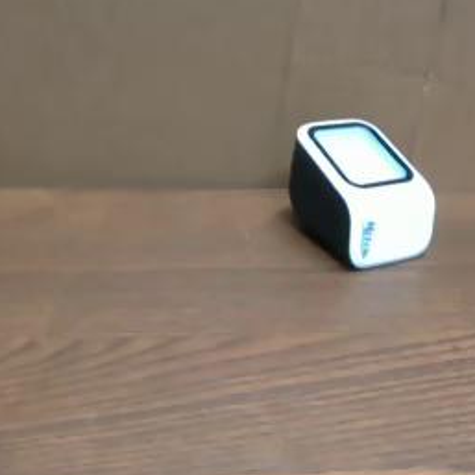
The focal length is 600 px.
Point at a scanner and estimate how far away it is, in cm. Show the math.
Pixel: (363, 194)
Opposite edges: (289, 194), (433, 194)
Size in the image = 433 − 289 = 144 px
Actual size ≈ 12.3 cm
Depth = focal length × actual size ÷ size in the image = 600 × 12.3 ÷ 144 = 51.2 cm
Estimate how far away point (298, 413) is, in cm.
35.0
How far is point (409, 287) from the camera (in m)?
0.480
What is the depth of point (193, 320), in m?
0.424
